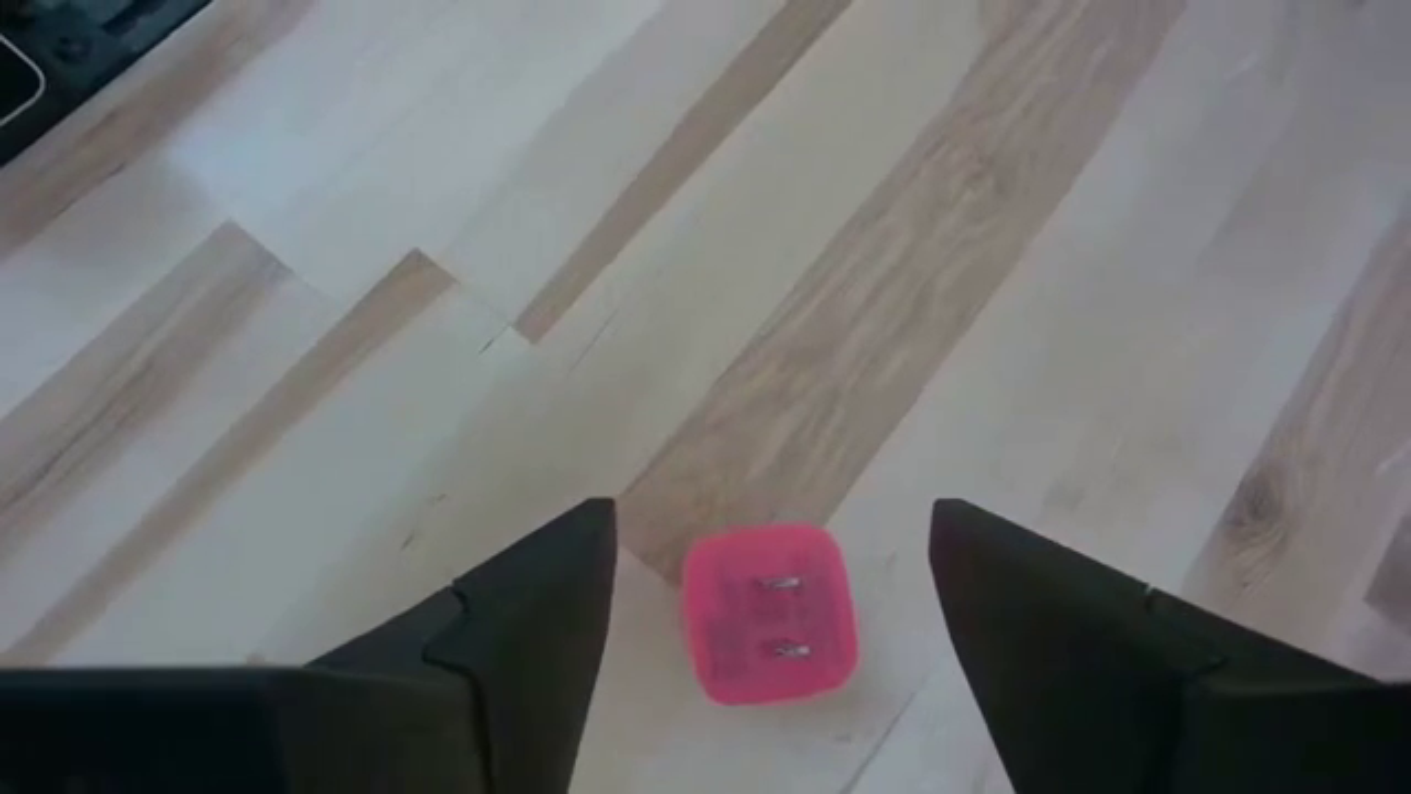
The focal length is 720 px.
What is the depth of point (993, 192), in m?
0.215
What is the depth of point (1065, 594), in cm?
7.4
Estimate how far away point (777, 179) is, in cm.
21.0
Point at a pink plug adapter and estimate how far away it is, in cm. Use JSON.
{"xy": [766, 614], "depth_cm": 14.3}
